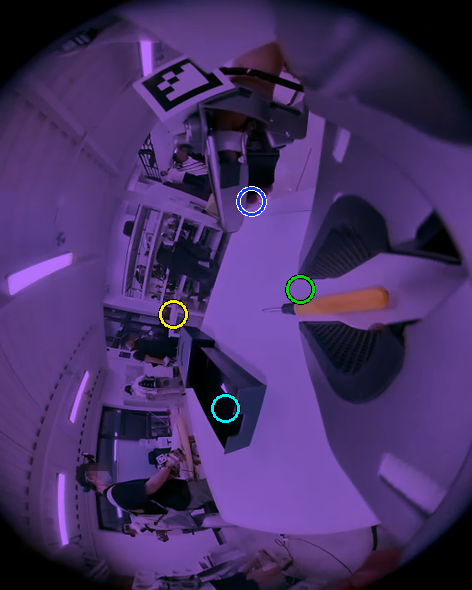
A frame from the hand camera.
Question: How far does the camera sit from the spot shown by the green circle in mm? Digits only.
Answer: 178

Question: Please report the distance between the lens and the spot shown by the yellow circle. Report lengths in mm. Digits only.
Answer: 2227

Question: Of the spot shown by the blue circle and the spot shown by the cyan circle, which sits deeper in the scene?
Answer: spot shown by the cyan circle

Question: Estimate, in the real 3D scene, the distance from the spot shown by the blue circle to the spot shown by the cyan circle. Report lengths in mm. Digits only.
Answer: 391

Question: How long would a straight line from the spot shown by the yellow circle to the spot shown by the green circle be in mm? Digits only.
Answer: 2344

